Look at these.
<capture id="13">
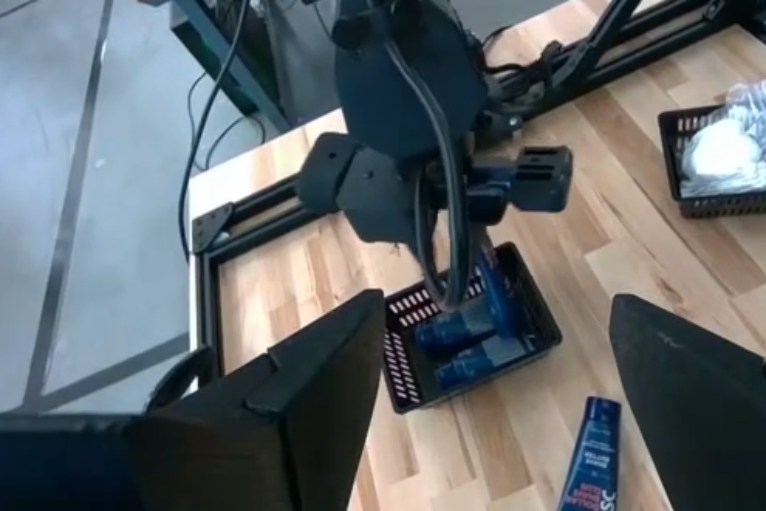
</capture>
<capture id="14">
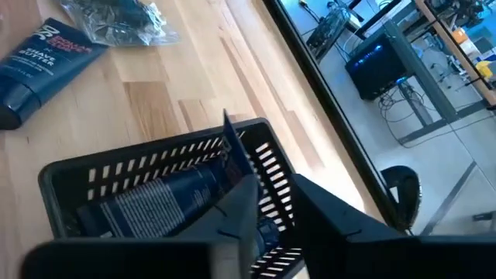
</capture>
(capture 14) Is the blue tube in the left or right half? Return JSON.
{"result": "left"}

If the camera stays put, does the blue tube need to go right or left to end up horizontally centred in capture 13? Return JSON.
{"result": "left"}

